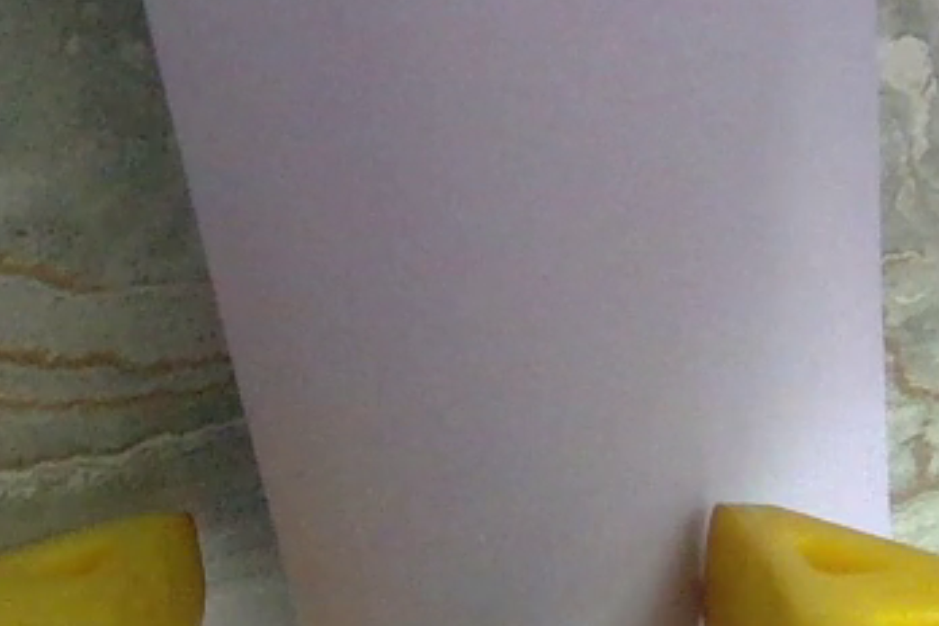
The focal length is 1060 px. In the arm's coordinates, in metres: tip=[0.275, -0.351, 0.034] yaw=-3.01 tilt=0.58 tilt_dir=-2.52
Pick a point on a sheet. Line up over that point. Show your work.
Sheet: at (473, 4)
Spot straight below the gripper: (431, 549)
Gap right in the picture ≈ 0.001 m
Gap up in the picture ≈ 0.048 m
Picture right, in the arm's axes = (cos(yaw), sin(yaw)) = (cos(-3.01), sin(-3.01)) = (-0.991, -0.131)
Picture up, in the arm's axes = (-sin(yaw), cos(yaw)) = (0.131, -0.991)
Move = gap right · picture right + gap up · picture up = 0.001 · (-0.991, -0.131) + 0.048 · (0.131, -0.991) = (0.005, -0.048) m
New position = tip + move = (0.275, -0.351) + (0.005, -0.048) = (0.280, -0.399) m
Length of the move = √(0.005² + (-0.048)²) = 0.048 m
Lined up before moving (within 0.02 m)? 0.048 ≥ 0.02, so no
